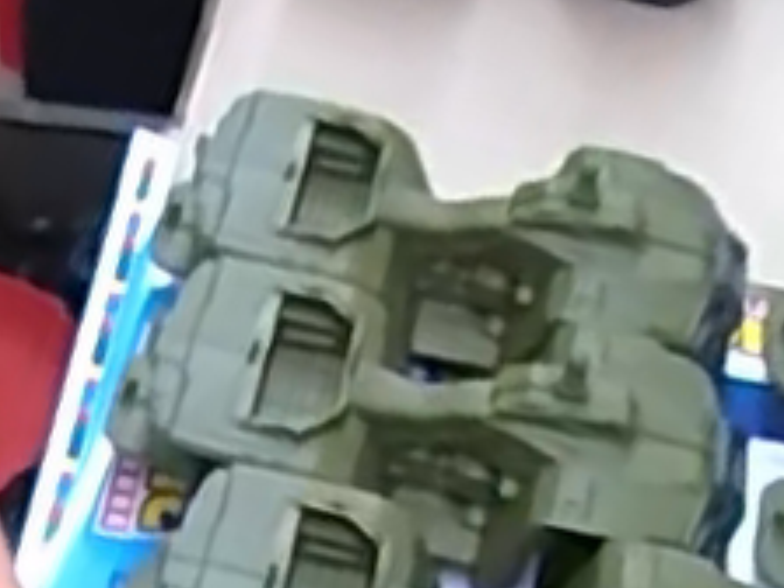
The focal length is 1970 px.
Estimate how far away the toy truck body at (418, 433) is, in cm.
62.8
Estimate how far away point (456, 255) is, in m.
0.65
